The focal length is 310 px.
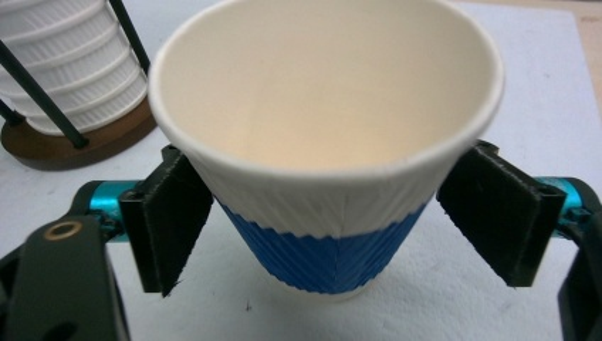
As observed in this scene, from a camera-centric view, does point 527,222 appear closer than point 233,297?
Yes

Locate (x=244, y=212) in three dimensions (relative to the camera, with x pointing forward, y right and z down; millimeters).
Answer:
(62, -11, 8)

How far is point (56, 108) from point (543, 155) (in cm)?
25.6

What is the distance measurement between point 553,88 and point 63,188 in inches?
11.94

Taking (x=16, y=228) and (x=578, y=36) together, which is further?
(x=578, y=36)

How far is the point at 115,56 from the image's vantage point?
0.18 metres

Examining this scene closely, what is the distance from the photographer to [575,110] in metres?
0.18

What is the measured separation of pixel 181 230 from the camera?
0.274 feet

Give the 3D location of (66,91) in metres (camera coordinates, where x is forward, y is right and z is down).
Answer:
(0.167, -0.128, -0.043)

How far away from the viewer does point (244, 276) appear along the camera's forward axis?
130 mm

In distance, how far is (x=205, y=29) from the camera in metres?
0.07

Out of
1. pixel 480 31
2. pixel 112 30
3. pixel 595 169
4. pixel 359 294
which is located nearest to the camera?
pixel 480 31

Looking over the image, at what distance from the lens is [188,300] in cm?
12.5

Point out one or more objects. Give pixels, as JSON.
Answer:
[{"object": "cup", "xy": [323, 142]}]

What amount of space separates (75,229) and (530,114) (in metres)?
0.22

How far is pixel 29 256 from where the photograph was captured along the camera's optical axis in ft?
0.18

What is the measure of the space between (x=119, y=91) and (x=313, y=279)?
17.4 centimetres

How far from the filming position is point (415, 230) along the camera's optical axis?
13.7cm
